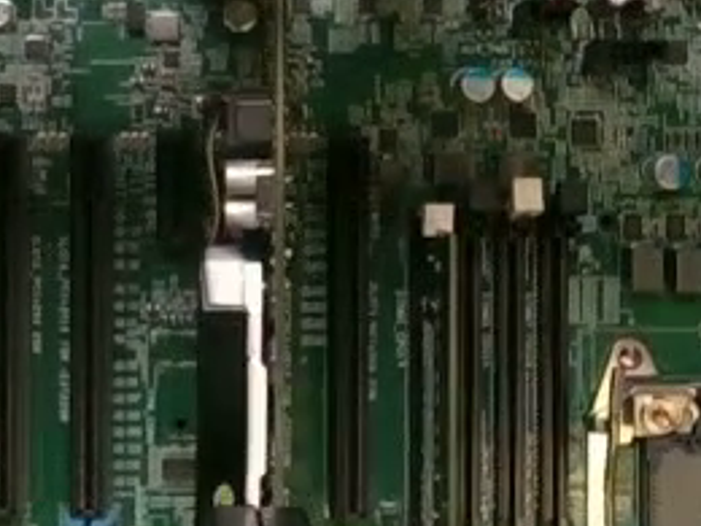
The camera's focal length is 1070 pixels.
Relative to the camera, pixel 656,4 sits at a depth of 10.0 inches.
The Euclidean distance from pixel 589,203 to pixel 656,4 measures 1.9 inches.
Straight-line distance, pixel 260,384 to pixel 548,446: 4.0 inches.
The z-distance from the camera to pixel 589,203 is 10.4 inches.
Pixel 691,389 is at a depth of 10.6 inches.
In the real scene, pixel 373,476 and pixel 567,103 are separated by 4.0 inches, point to point.
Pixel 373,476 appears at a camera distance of 10.4 inches.
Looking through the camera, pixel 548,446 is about 10.6 inches away.
